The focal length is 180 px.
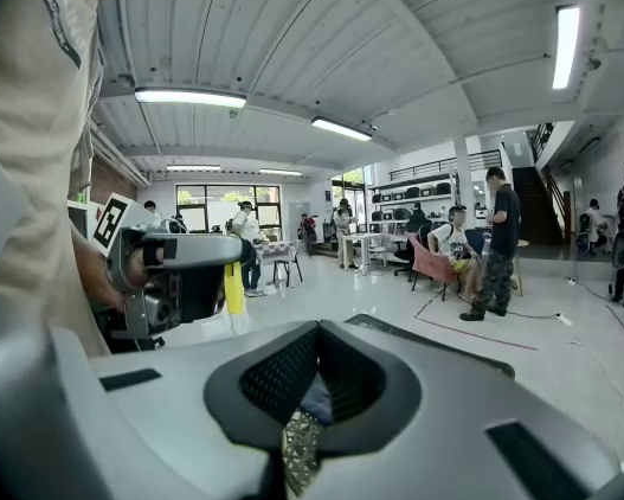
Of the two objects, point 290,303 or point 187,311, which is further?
point 290,303

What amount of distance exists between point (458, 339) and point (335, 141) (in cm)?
390.8

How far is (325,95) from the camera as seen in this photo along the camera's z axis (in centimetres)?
195.9

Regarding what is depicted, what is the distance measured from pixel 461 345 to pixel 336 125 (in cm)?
298.6

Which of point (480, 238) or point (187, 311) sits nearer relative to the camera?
point (187, 311)

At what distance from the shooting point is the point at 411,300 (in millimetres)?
2140

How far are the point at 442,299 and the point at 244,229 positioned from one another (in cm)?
301.4

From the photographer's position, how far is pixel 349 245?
3.79 meters

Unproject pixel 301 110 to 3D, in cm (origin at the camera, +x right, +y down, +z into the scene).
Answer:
(-18.5, -208.2, 222.8)

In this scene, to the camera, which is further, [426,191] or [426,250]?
[426,191]

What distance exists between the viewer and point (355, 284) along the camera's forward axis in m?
2.95

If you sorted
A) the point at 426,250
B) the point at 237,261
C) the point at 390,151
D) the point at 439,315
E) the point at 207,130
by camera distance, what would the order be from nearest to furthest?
the point at 237,261
the point at 439,315
the point at 426,250
the point at 207,130
the point at 390,151

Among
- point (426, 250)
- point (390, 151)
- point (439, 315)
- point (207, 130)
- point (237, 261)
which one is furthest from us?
point (390, 151)

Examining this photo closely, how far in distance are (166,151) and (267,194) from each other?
9.654 ft

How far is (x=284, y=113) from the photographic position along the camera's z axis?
210.8 centimetres

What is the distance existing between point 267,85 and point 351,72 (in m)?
1.07

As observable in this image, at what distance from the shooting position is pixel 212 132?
2618mm

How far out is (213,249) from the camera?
0.15 meters

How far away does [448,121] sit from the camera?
7.411 ft

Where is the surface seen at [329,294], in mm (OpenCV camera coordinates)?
(267, 682, 2692)

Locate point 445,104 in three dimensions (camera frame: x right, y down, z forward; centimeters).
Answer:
(207.2, -223.0, 181.5)

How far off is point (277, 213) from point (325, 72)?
4136mm

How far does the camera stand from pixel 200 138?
8.976ft
